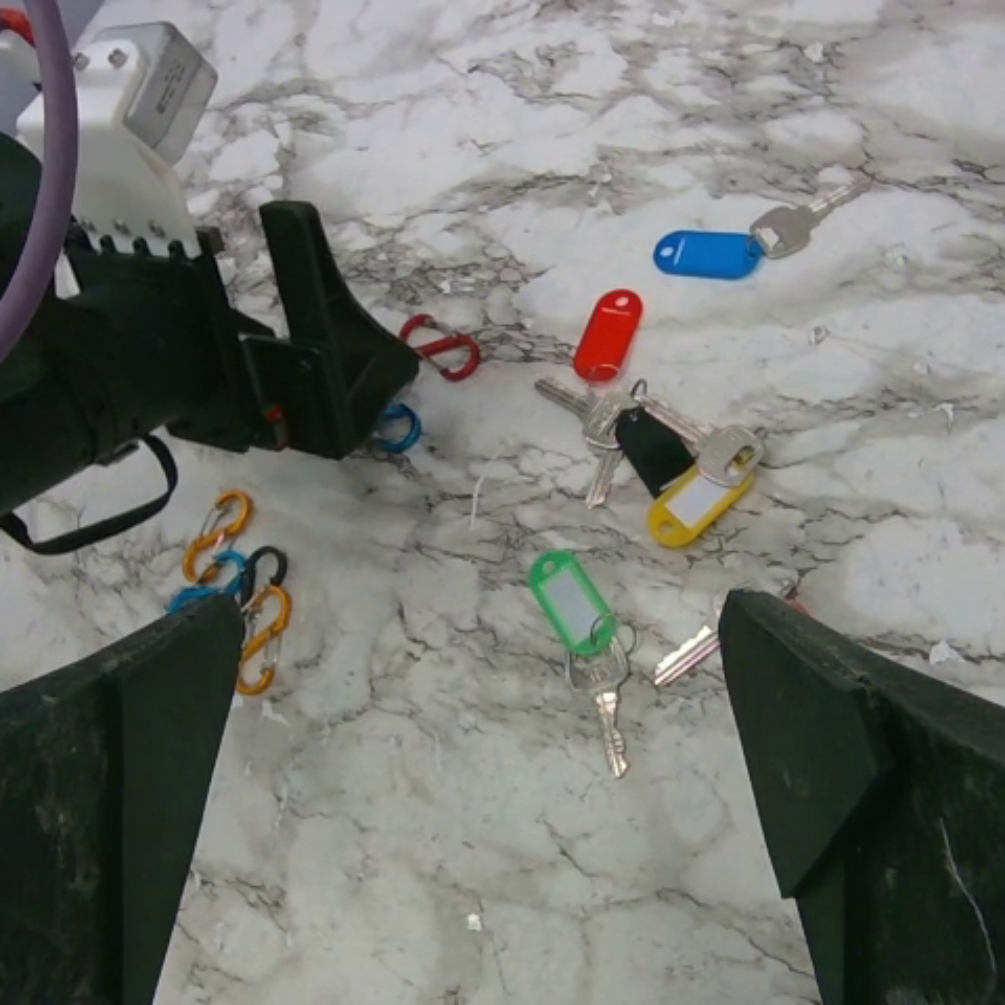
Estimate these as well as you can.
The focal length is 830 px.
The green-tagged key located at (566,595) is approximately 2cm in width.
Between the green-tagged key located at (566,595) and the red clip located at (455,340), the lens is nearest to the green-tagged key.
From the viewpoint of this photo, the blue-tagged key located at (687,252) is 37cm away.
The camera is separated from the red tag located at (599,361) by 36cm.
